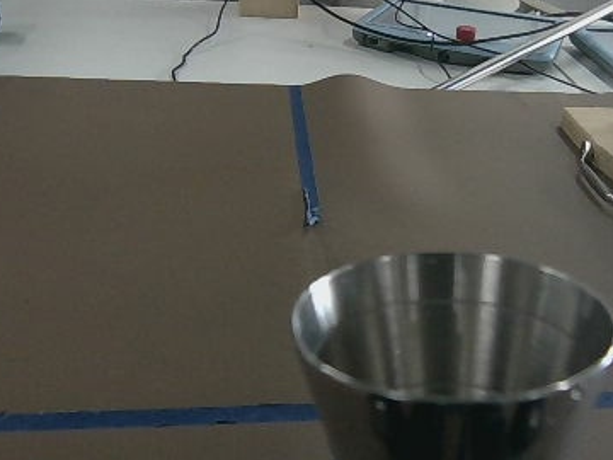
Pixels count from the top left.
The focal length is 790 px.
Where along the depth axis is pixel (186, 97), counting from the camera? Tell me briefly. 65.1 centimeters, roughly.
Please identify which of pixel (148, 401) and pixel (448, 55) is nearest the camera. Tell me briefly. pixel (148, 401)
Pixel (162, 46) is it farther from camera than pixel (247, 413)? (yes/no) Yes.
Depth estimate for pixel (51, 2), please. Tell me briefly. Depth: 125.7 centimeters.
What depth does the camera see pixel (36, 80) at? Answer in a sentence. It's 66.5 centimeters away.
